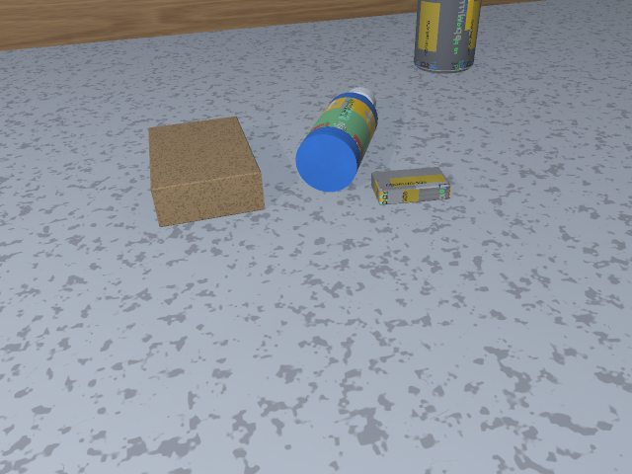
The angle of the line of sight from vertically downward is 56°.
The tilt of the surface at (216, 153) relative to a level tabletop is 0°.
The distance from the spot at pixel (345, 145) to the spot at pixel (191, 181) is 11.2 cm.
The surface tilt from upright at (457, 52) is 0°.
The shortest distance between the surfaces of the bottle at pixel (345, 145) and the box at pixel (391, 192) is 1.0 cm.
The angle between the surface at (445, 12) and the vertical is 0°.
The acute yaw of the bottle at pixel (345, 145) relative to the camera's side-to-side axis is 75°.
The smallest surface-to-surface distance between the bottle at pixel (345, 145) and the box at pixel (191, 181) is 3.0 cm.
